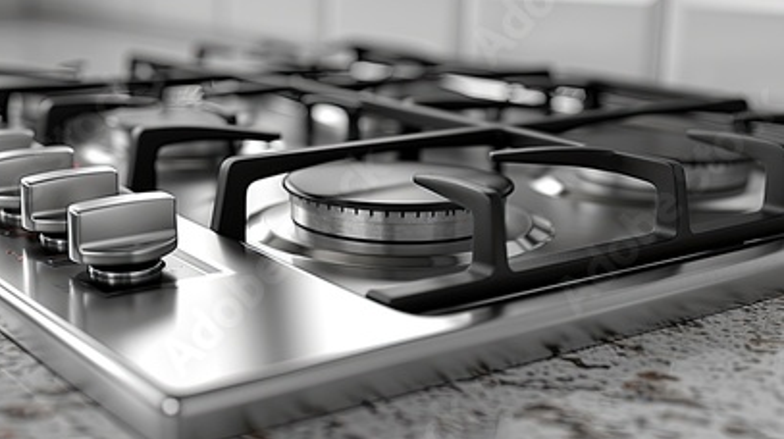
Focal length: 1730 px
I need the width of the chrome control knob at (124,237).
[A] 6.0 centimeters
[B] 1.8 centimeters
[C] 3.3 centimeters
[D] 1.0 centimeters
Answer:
C
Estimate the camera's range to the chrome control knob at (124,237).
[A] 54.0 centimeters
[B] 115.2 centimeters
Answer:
A
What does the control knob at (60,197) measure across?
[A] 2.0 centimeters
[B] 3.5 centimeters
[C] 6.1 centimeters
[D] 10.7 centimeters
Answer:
B
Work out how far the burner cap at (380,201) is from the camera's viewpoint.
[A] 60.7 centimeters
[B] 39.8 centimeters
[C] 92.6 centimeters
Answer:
A
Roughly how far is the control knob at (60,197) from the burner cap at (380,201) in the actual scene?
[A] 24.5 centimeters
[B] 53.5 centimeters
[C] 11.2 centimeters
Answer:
C
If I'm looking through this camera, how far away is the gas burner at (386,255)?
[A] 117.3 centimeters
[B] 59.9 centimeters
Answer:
B
